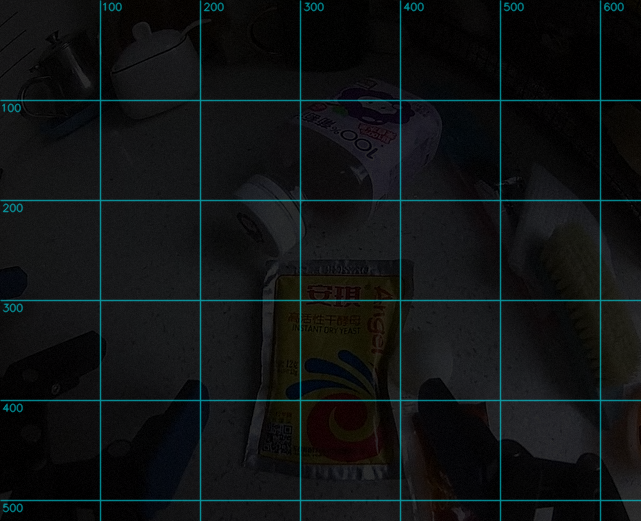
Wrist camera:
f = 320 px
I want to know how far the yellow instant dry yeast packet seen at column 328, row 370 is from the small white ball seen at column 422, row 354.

4.0 cm.

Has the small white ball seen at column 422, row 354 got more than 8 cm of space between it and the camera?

Yes.

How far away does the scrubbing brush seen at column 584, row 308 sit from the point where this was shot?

11.1 cm.

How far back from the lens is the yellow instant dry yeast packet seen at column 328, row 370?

12.3 cm.

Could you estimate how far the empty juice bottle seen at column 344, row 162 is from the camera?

13.4 cm.

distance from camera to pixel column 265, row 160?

20.3 cm.

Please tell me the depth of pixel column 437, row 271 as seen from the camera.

15.6 cm.

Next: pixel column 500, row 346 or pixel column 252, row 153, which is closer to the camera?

Pixel column 500, row 346.

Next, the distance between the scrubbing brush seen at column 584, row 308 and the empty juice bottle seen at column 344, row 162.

13.2 cm.

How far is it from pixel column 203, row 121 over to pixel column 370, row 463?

26.6 cm.

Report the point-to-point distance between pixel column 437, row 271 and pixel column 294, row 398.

9.5 cm.

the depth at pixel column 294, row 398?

11.9 cm.

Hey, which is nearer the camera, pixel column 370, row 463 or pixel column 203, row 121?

Pixel column 370, row 463.

